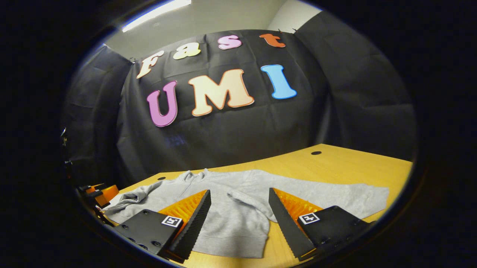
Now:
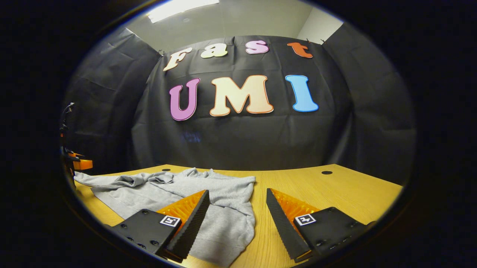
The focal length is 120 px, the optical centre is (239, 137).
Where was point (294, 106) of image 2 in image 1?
[273, 95]
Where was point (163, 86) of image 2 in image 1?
[139, 94]
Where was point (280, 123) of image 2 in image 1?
[262, 113]
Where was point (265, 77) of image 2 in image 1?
[241, 70]
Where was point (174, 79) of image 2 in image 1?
[149, 85]
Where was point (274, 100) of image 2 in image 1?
[254, 92]
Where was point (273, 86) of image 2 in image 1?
[250, 78]
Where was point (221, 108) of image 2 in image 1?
[202, 107]
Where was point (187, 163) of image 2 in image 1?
[180, 168]
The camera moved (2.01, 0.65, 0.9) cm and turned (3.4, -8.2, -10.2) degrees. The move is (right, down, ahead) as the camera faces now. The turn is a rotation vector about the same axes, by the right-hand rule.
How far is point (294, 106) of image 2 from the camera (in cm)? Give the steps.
Same point in image 1: (273, 95)
Lens distortion: too large to triangulate
Estimated depth ~ 60.9 cm
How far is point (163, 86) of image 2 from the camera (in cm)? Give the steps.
Same point in image 1: (139, 94)
Lens distortion: too large to triangulate
Estimated depth ~ 76.2 cm
